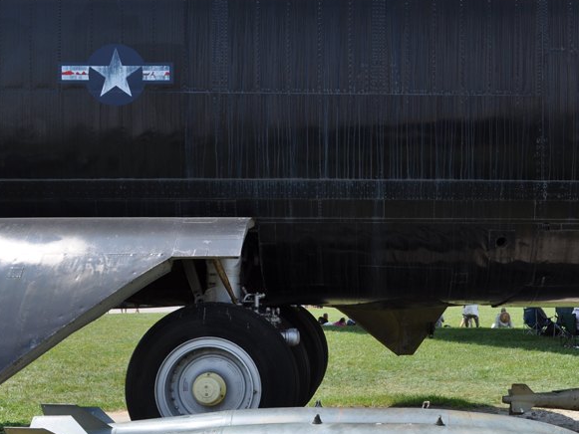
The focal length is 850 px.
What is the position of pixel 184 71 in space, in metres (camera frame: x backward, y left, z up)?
(-7.94, 0.94, 1.32)

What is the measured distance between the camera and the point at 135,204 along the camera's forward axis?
794 cm

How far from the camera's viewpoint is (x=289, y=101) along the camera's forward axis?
25.8 feet

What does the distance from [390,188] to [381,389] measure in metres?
6.85

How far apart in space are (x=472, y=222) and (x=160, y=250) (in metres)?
2.84

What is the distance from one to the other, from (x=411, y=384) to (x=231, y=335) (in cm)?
775

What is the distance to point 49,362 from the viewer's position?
63.6 feet

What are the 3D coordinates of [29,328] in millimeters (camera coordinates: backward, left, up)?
(-6845, 2015, -878)

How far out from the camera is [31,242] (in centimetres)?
750

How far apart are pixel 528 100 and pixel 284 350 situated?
10.4 ft

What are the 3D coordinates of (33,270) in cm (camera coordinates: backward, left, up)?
(-724, 209, -44)

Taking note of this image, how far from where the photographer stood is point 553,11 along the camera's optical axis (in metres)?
7.78

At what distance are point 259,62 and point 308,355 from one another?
3541 millimetres

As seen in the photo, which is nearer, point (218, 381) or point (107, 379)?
point (218, 381)

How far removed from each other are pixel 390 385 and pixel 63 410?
8.47m

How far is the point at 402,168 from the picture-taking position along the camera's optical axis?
783 centimetres

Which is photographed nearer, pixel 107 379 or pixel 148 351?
pixel 148 351

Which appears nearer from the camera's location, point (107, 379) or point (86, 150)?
point (86, 150)

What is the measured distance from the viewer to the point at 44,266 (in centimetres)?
725

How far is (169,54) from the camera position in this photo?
7961 millimetres

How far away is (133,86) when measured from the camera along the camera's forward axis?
26.1 ft
